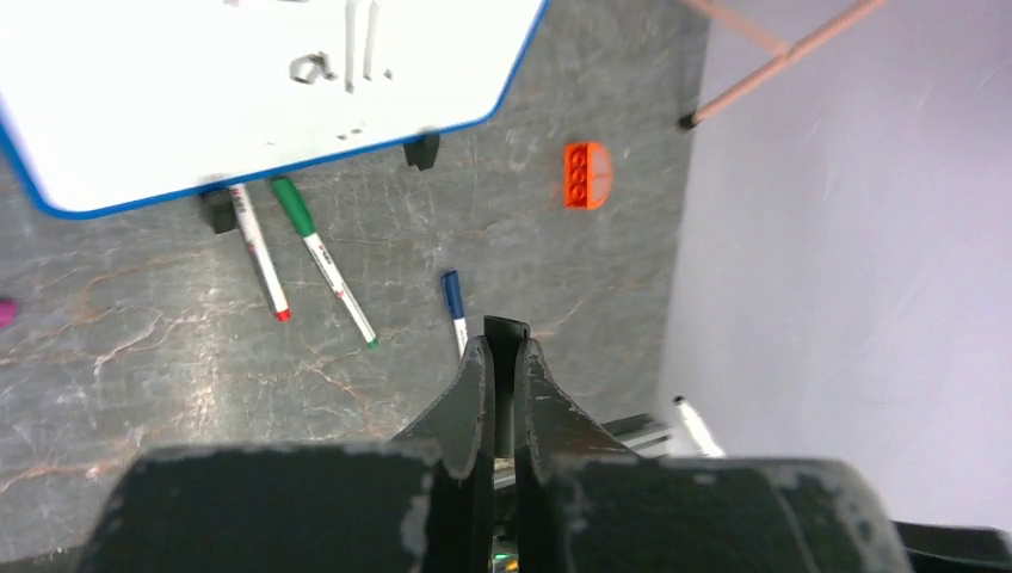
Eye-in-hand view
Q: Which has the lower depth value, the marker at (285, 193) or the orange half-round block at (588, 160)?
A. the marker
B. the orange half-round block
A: A. the marker
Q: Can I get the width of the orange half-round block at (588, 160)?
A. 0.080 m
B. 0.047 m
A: B. 0.047 m
